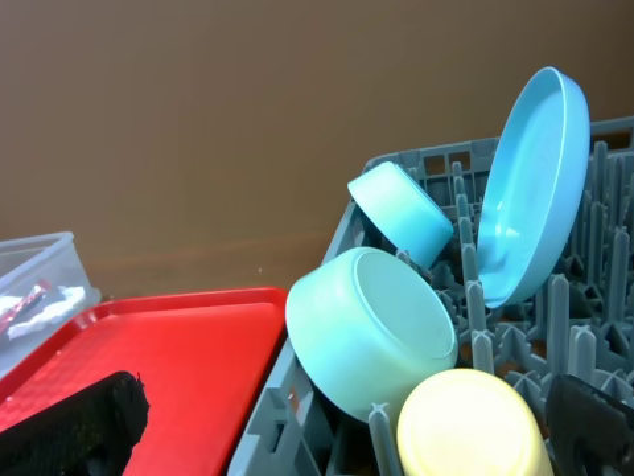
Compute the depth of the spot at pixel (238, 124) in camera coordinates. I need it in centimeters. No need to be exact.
61 cm.
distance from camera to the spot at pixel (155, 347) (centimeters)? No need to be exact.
47 cm.
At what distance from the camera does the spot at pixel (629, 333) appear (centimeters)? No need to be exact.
31 cm.
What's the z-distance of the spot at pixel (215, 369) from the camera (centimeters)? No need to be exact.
41 cm.
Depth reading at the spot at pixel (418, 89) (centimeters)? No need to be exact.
54 cm.
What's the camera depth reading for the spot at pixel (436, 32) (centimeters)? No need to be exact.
50 cm.
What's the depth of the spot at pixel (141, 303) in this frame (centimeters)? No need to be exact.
55 cm.
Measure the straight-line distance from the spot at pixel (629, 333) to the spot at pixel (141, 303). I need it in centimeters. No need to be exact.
52 cm.
